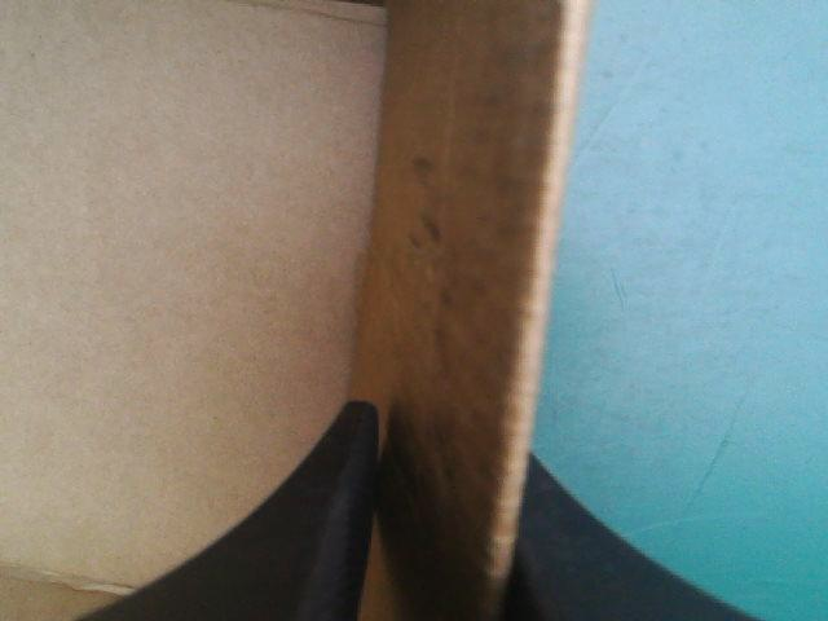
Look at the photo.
I need the approach-axis distance from the fingertips to the teal-green cover at x=686, y=259.
A. 70 millimetres B. 117 millimetres C. 42 millimetres D. 195 millimetres
A.

Measure how far the teal-green cover at x=686, y=259 sits above or below the gripper's centerline in the wrist view. No need to be exact.
up by 15 millimetres

How far is the teal-green cover at x=686, y=259 laterally from where the fingertips are?
A. right by 76 millimetres B. left by 76 millimetres
A.

